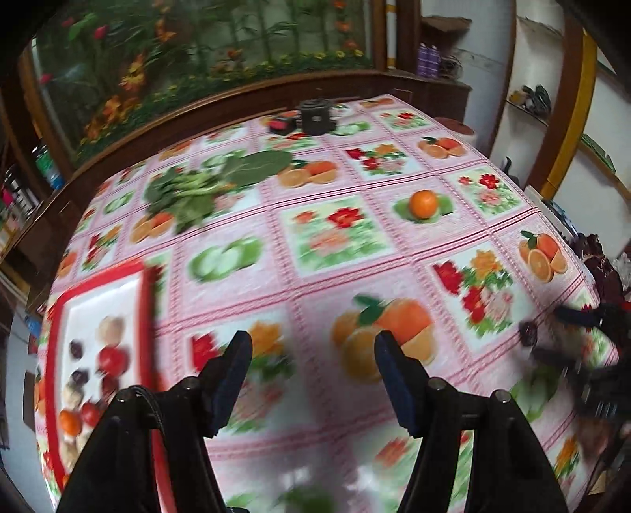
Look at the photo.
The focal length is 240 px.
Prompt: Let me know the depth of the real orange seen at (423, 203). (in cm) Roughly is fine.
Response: 24

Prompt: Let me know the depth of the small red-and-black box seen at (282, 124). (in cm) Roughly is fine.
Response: 39

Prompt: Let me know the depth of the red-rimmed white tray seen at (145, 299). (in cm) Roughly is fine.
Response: 20

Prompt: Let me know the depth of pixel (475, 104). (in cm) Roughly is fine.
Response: 100

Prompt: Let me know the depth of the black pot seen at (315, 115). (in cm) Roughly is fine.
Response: 37

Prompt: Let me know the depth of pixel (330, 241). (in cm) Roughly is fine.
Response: 25

